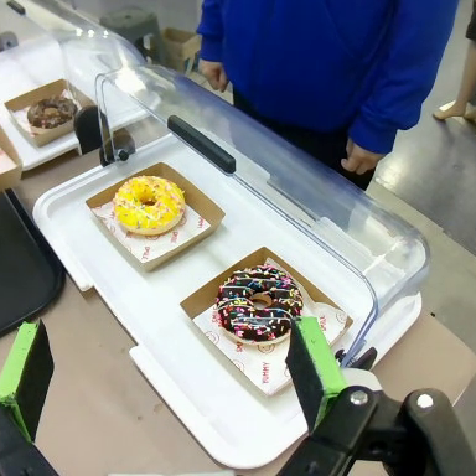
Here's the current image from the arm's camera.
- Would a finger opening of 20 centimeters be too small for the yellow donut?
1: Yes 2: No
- 2
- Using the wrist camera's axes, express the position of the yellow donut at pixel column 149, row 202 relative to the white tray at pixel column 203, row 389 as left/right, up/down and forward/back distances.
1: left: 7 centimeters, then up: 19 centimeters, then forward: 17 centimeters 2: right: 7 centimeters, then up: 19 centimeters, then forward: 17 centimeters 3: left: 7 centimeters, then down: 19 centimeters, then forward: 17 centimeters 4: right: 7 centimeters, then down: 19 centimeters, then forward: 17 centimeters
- 1
